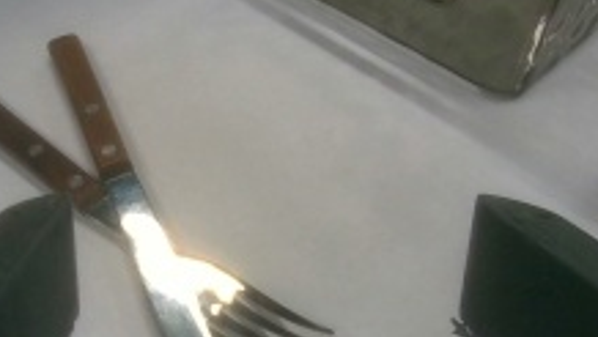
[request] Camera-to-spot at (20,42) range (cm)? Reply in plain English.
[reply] It's about 29.1 centimetres away.
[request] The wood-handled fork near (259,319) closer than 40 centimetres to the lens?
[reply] Yes.
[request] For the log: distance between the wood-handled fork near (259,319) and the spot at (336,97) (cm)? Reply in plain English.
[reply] Roughly 11.0 centimetres in a straight line.
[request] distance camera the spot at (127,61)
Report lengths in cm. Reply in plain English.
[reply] It's 28.1 centimetres away.
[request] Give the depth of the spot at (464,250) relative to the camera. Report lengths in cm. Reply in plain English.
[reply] Roughly 21.4 centimetres from the viewpoint.
